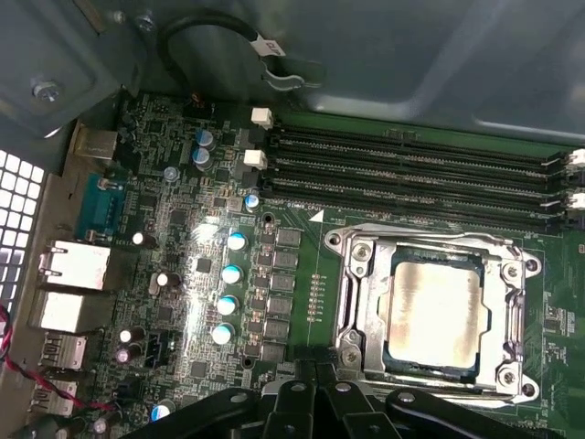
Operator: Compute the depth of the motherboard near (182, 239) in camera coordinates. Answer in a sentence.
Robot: The picture puts the motherboard near (182, 239) at a depth of 17.4 centimeters.
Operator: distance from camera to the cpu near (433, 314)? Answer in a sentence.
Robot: Looking through the camera, the cpu near (433, 314) is about 16.1 centimeters away.
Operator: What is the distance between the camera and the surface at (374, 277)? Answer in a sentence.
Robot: Judging by eye, the surface at (374, 277) is 16.6 centimeters from the camera.
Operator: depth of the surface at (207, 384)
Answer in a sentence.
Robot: In this image, the depth of the surface at (207, 384) is roughly 16.3 centimeters.
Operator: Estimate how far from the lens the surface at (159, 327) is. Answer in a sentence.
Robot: The surface at (159, 327) appears at a camera distance of 16.7 centimeters.
